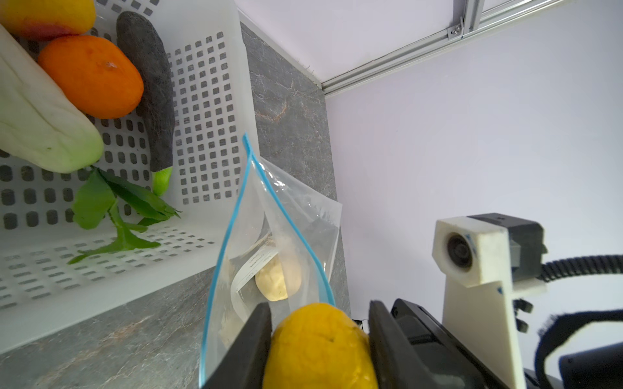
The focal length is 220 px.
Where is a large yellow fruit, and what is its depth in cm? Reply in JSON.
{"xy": [319, 355], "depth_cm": 7.5}
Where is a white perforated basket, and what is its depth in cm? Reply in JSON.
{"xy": [63, 285], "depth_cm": 11.7}
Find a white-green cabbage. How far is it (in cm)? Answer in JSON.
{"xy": [61, 134], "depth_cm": 14.9}
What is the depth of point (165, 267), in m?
0.144
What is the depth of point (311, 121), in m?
0.576
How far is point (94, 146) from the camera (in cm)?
16.4
